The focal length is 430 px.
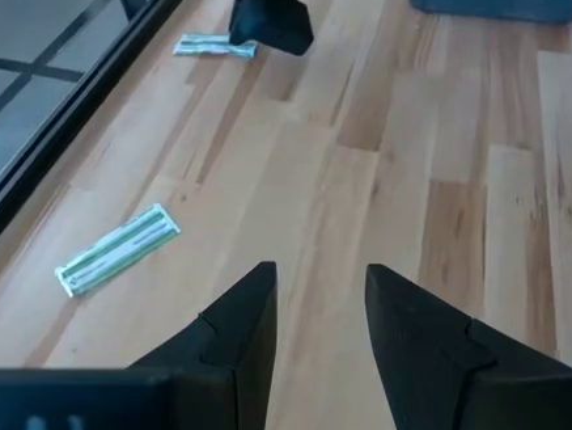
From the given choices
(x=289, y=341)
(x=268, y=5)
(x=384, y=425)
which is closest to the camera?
(x=384, y=425)

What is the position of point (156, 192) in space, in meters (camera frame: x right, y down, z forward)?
(-0.107, -0.019, 0.352)

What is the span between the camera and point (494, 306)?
27.7cm

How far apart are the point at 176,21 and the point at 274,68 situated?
0.155 m

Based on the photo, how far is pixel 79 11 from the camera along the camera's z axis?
7.603 ft

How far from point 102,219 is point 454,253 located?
27.1 centimetres

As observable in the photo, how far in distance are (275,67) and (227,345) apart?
41.1 centimetres

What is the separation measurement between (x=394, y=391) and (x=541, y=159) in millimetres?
330

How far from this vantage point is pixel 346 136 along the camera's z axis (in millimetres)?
373

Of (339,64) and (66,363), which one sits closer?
(66,363)

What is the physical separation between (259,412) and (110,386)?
5.3 cm

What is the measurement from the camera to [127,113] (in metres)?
0.411

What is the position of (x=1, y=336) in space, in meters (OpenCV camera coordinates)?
(-0.193, 0.082, 0.288)

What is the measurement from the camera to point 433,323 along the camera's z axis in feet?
0.241

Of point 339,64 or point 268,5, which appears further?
point 339,64

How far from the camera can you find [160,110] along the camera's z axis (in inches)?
16.10

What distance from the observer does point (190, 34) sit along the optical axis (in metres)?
0.481

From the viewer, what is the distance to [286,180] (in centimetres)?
35.0

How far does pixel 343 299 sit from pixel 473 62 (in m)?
0.291

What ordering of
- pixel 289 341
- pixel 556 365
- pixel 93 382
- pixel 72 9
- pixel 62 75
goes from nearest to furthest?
pixel 93 382 → pixel 556 365 → pixel 289 341 → pixel 62 75 → pixel 72 9

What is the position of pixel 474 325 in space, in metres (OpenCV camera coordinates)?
(0.033, 0.019, 0.073)

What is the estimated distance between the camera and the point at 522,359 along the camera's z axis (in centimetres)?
6.1
